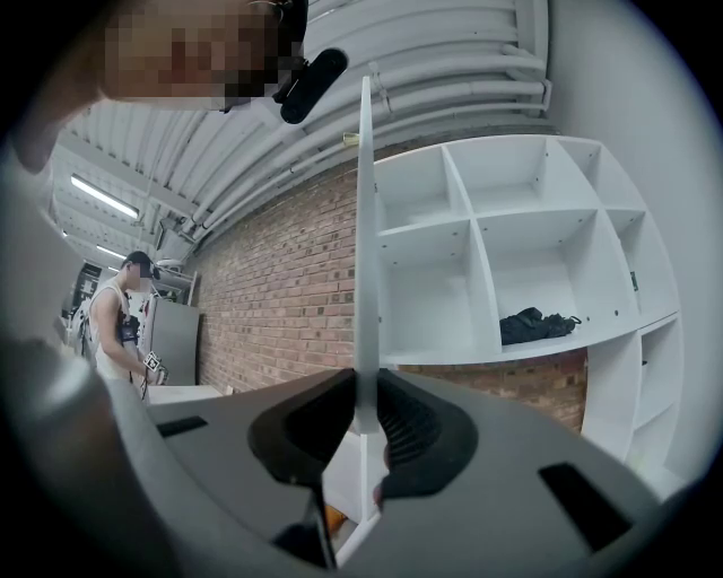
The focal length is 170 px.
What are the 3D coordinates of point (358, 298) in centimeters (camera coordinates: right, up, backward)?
(-0.5, -0.8, -11.6)

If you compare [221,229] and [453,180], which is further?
[221,229]

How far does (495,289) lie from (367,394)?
22.98 inches

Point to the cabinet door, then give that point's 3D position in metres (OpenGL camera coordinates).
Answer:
(365, 227), at (0.000, 0.045, -0.126)

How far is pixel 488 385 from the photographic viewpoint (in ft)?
1.58

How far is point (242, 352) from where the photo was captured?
1.04m

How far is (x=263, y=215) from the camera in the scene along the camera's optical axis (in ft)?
4.58

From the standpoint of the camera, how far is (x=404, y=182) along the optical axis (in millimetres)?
608

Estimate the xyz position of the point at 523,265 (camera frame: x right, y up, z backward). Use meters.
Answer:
(0.544, 0.072, -0.465)

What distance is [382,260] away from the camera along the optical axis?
582mm

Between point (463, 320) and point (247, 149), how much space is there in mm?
2139

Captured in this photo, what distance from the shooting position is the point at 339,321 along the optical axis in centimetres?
78.8

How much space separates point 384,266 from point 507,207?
22.01 inches

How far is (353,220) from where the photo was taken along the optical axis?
92.1 centimetres

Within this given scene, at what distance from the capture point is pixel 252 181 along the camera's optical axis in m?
1.16

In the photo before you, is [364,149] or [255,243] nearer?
[364,149]

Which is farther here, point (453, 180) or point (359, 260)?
point (453, 180)

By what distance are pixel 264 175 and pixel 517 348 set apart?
175.9cm
